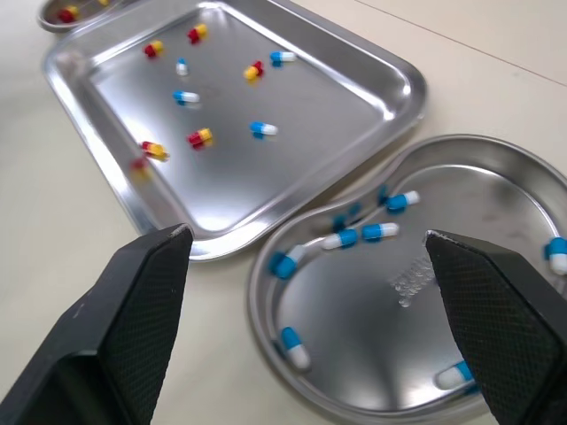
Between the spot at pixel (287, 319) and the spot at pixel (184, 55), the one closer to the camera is the spot at pixel (287, 319).
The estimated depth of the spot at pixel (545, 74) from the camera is 251 mm.
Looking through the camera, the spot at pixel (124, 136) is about 276 mm away.
